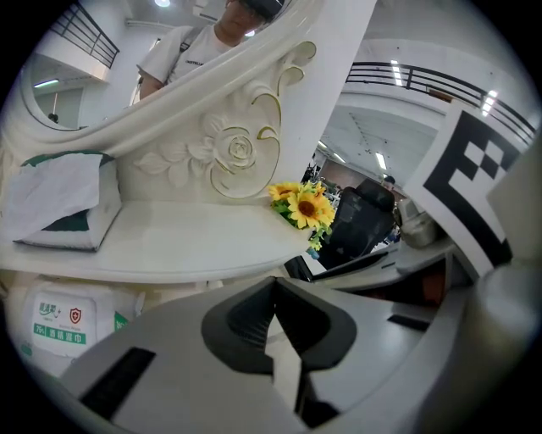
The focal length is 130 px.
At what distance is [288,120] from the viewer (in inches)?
8.86

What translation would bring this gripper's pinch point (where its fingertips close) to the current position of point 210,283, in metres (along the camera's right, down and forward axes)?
(-0.091, 0.035, 0.037)

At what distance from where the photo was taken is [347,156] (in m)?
3.804

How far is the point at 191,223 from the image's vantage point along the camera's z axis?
150 mm

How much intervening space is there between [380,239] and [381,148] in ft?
12.120

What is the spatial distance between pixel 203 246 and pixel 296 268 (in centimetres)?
10.5

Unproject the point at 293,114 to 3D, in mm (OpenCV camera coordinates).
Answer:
(41, -209, 221)

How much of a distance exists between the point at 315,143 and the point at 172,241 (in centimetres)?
37.4

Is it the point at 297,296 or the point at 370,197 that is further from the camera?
the point at 370,197

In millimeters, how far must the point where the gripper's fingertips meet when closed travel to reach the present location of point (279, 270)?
134

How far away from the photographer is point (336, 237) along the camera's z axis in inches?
43.19

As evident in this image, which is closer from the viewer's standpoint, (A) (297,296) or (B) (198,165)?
(A) (297,296)

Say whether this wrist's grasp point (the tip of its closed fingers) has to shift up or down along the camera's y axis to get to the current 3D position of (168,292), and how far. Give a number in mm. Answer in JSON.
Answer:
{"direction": "down", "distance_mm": 55}

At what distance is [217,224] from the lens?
171mm

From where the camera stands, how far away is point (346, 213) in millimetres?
1026

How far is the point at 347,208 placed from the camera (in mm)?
1019

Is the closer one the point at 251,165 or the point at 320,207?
the point at 251,165

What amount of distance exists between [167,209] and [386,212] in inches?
49.83

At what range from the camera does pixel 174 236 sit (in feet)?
0.397

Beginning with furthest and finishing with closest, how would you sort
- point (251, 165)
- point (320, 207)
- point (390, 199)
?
point (390, 199)
point (320, 207)
point (251, 165)

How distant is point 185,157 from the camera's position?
0.472 feet

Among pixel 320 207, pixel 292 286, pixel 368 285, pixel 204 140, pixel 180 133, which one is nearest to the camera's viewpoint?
pixel 368 285

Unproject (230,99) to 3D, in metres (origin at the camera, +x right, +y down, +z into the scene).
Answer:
(-0.055, -0.151, 0.127)

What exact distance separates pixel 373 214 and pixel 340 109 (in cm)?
253.3

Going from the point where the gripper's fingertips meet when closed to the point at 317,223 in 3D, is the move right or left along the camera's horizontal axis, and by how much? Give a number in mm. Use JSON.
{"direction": "right", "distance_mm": 73}

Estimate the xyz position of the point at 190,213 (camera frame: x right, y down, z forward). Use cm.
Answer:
(-11.9, -0.4, 16.6)

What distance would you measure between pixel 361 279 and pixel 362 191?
113.9cm
